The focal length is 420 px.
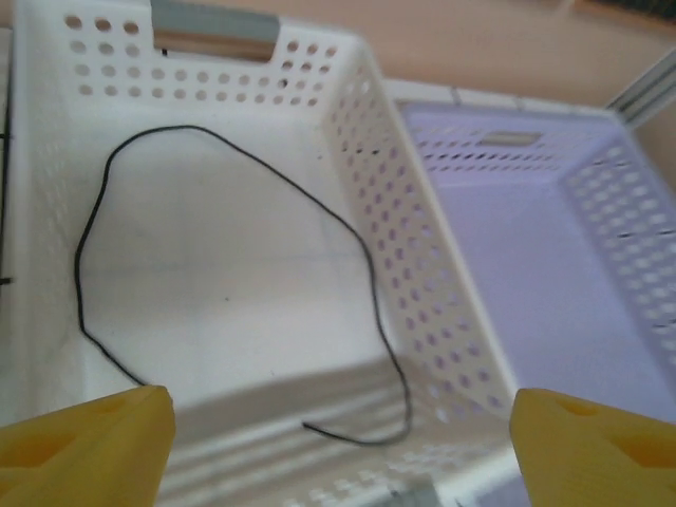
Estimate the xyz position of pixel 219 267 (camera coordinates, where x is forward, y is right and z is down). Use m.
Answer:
(0.269, -0.075, 0.008)

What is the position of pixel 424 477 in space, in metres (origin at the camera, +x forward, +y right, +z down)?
(0.178, 0.038, 0.095)

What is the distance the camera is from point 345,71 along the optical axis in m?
0.31

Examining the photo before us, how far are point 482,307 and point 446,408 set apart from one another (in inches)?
2.69

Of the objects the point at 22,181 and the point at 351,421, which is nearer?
the point at 22,181

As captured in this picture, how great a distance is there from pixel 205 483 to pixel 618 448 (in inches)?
8.08

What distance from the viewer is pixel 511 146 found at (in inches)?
14.36

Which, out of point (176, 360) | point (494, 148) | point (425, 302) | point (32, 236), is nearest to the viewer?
point (32, 236)

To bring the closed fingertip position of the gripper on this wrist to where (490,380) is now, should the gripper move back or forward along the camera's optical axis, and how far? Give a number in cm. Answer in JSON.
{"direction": "forward", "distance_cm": 12.6}

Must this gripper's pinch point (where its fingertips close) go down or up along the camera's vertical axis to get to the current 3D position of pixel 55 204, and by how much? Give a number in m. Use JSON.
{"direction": "up", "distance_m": 0.061}

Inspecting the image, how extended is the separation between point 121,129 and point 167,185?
2.06 inches

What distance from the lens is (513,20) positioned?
42.3 centimetres

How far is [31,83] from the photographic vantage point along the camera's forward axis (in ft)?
0.65

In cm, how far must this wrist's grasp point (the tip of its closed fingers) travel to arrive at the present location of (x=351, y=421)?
17.5

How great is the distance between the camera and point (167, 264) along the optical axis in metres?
0.26

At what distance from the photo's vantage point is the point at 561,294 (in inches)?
14.70

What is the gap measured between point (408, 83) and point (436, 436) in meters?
0.35

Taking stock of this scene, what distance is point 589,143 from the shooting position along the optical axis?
0.40 meters

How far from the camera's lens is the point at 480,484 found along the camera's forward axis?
18.3cm

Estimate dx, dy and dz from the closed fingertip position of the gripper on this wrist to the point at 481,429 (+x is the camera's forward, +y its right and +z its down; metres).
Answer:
(0.123, 0.074, 0.057)

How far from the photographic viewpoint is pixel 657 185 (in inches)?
14.34

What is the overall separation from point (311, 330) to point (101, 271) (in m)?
0.13

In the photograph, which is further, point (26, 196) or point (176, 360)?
point (176, 360)

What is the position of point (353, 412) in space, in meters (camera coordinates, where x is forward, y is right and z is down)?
(0.258, 0.011, 0.097)

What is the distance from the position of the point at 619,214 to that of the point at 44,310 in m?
0.45

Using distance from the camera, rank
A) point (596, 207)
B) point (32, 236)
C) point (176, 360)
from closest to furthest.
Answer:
1. point (32, 236)
2. point (176, 360)
3. point (596, 207)
